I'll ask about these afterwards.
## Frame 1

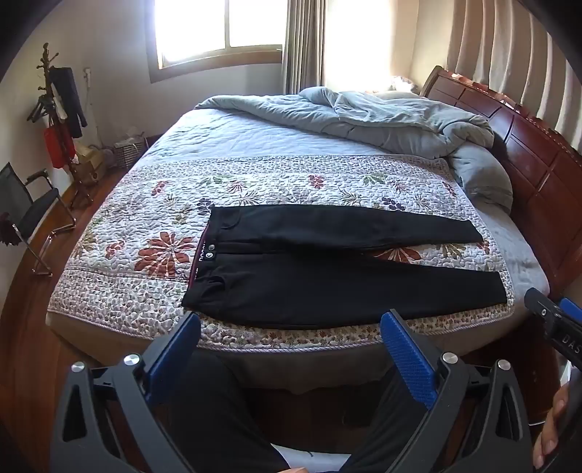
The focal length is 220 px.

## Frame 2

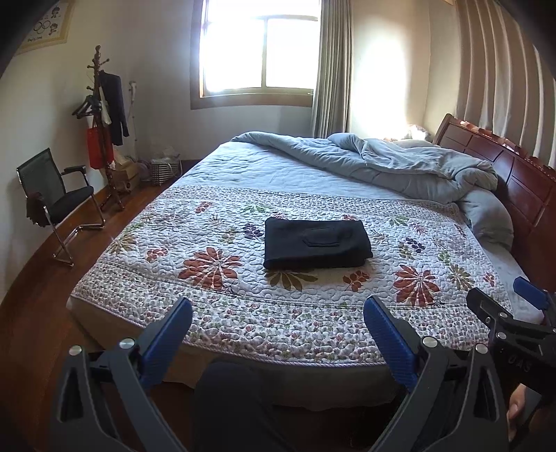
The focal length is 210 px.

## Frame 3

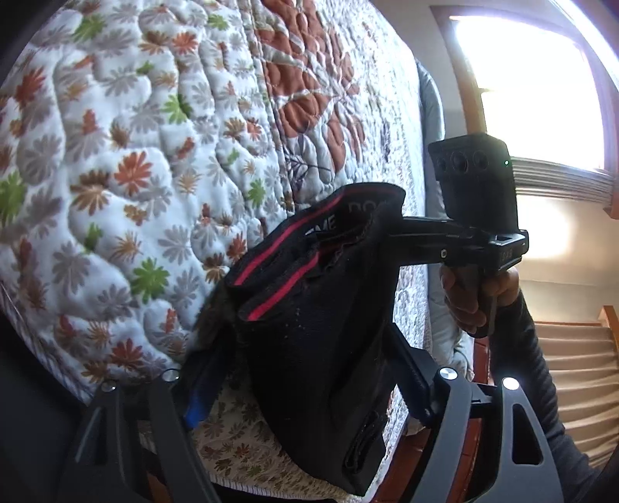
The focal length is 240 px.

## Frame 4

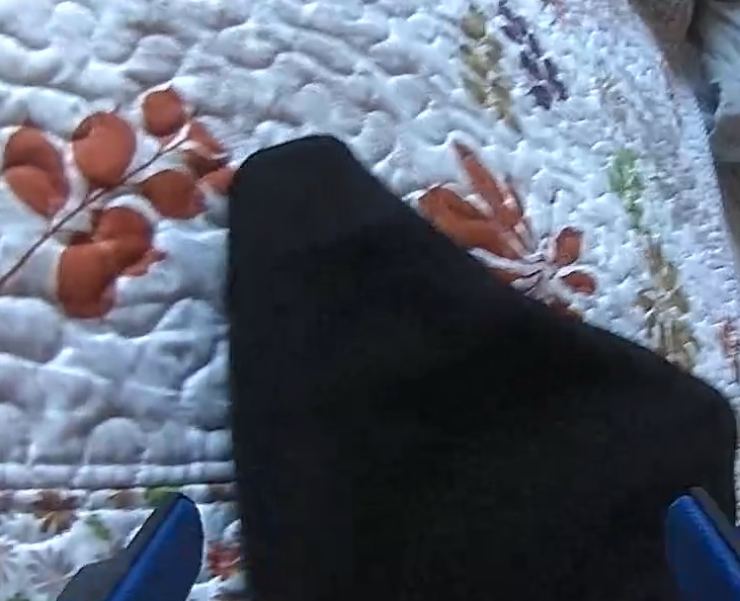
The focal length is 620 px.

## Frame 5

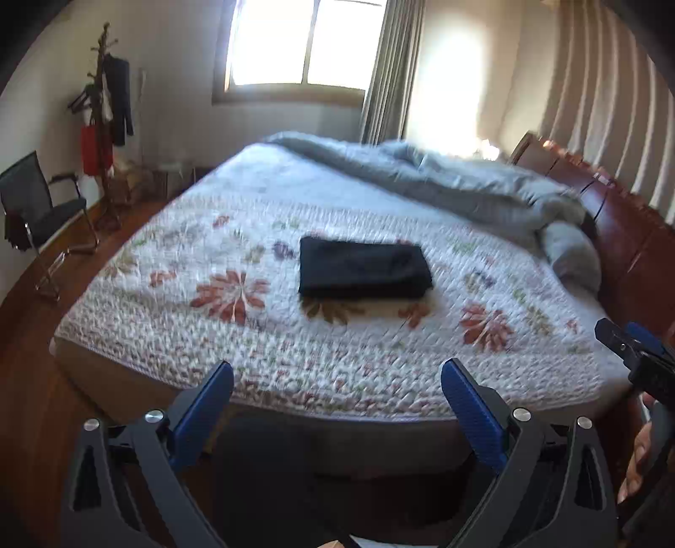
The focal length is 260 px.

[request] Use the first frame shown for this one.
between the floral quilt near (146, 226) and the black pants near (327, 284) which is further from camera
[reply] The floral quilt
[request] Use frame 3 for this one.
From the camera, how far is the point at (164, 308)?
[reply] Around 0.089 m
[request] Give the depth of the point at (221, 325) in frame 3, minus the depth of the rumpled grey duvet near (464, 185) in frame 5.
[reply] -0.914 m
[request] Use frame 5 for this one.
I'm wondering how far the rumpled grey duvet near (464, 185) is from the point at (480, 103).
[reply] Around 1.605 m
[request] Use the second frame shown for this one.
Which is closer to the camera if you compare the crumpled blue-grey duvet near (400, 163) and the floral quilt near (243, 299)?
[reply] The floral quilt
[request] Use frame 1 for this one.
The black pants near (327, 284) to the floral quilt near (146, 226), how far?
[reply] Around 0.579 m
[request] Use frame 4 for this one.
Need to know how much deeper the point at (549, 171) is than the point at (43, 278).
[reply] Around 0.216 m
